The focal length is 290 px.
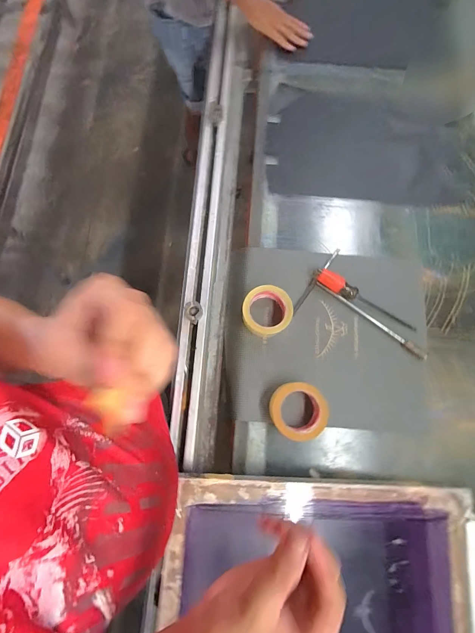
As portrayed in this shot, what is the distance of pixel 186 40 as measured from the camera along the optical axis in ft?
2.669

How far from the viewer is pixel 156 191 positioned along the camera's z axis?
1602 mm

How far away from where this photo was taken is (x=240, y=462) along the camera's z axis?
1.879ft

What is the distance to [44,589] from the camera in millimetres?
223

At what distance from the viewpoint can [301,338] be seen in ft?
2.113

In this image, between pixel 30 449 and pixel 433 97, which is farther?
pixel 433 97

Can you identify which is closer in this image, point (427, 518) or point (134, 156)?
point (427, 518)

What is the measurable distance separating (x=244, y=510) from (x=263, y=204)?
63.4 cm

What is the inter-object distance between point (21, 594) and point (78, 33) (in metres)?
2.490

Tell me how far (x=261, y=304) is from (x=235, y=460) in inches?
12.82

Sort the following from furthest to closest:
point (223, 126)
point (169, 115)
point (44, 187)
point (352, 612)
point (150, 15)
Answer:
point (169, 115) > point (44, 187) > point (150, 15) > point (223, 126) > point (352, 612)

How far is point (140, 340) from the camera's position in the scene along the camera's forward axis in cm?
17.1

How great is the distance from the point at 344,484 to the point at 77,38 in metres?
2.531

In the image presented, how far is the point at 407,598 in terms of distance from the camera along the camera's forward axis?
495 mm

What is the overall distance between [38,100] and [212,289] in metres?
1.842

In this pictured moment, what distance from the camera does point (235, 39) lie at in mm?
754

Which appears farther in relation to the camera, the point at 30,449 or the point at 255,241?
the point at 255,241

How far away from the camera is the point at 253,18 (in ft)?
2.424

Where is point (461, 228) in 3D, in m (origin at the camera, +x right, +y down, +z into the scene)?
(0.517, -0.203, 0.664)

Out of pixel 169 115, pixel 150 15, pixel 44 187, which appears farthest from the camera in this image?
pixel 169 115

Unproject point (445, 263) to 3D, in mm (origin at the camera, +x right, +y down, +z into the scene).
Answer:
(464, -119, 643)

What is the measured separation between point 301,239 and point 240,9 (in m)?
0.615

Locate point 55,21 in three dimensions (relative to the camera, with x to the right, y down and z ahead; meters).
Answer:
(-1.015, -1.643, 1.605)
